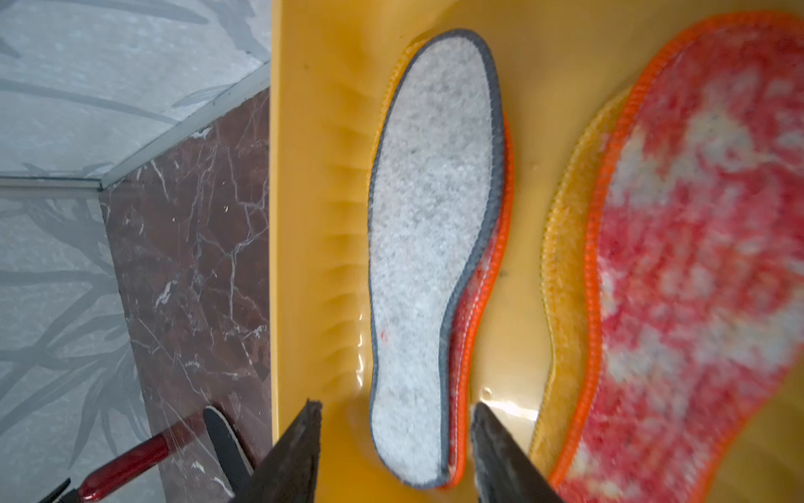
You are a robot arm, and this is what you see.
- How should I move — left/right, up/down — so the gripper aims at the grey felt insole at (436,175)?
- 2.2cm to the right and 5.5cm up, then it's aligned.
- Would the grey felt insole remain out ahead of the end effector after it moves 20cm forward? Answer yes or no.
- No
